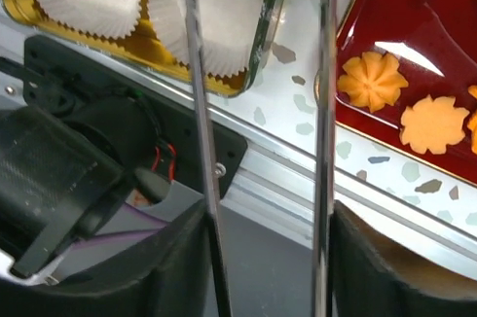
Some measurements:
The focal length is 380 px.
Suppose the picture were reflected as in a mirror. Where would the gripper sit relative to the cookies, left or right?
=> right
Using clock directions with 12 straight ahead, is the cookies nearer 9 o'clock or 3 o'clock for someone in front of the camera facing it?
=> 9 o'clock
